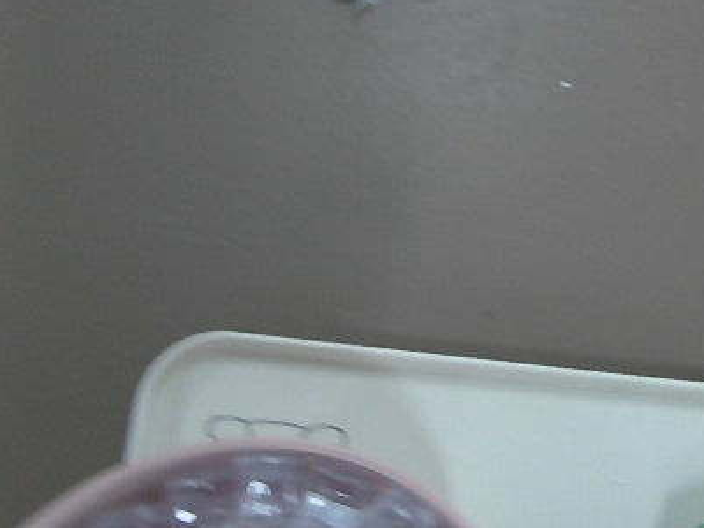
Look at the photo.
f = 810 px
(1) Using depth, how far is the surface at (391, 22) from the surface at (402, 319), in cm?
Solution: about 14.7 cm
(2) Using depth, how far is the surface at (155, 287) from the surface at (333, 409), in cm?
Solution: about 9.6 cm
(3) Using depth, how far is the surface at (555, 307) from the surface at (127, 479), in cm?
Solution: about 20.7 cm
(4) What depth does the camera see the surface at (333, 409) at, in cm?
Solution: about 36.5 cm
